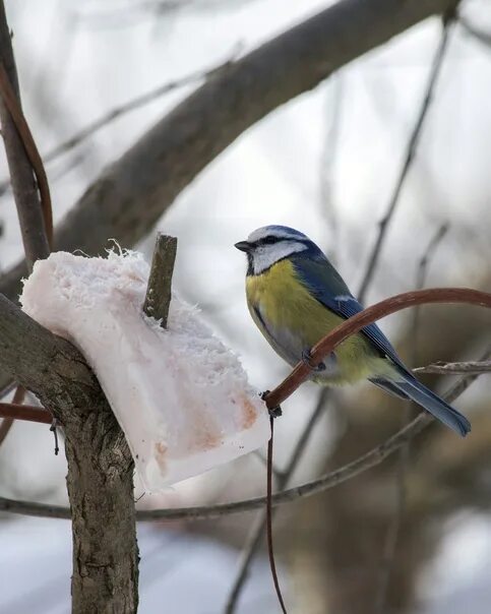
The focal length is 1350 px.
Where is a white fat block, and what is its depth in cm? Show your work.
Pixel: (150, 365)
Endpoints: (49, 257), (234, 456)
Size in the image = √((234 − 49)² + (456 − 257)²) = 272 px
Real size ≈ 10.3 cm
Depth = focal length × real size ÷ size in the image = 1350 × 10.3 ÷ 272 = 51.1 cm
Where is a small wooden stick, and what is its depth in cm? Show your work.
Pixel: (161, 279)
Endpoints: (156, 319), (166, 235)
Size in the image = √((166 − 156)² + (319 − 235)²) = 85 px
Real size ≈ 3.1 cm
Depth = focal length × real size ÷ size in the image = 1350 × 3.1 ÷ 85 = 49.2 cm
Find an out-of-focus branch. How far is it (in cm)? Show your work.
Pixel: (409, 155)
Endpoints: (360, 301), (453, 6)
Size in the image = √((453 − 360)² + (301 − 6)²) = 309 px
Real size ≈ 17.7 cm
Depth = focal length × real size ÷ size in the image = 1350 × 17.7 ÷ 309 = 77.3 cm
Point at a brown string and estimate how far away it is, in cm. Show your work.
Pixel: (270, 524)
Endpoints: (270, 416), (283, 613)
Size in the image = √((283 − 270)² + (613 − 416)²) = 197 px
Real size ≈ 7.6 cm
Depth = focal length × real size ÷ size in the image = 1350 × 7.6 ÷ 197 = 52.1 cm
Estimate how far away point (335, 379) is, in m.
0.787
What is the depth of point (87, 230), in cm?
79.0
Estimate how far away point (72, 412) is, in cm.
50.4
